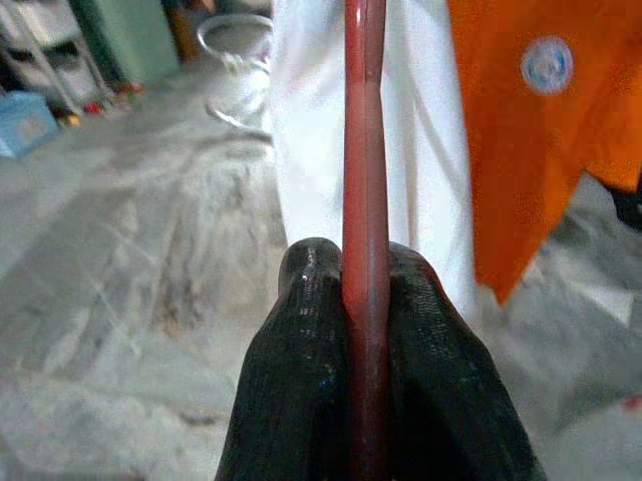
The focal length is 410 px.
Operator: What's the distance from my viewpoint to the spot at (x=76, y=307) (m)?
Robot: Approx. 1.080 m
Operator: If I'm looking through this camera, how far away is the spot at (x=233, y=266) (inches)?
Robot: Approx. 44.9 in
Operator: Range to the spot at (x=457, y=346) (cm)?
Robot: Approx. 6.0 cm
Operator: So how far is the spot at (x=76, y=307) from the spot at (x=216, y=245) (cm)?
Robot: Approx. 39.7 cm
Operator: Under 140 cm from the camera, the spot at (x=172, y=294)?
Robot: Yep
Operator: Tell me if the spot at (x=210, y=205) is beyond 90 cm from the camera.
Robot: Yep
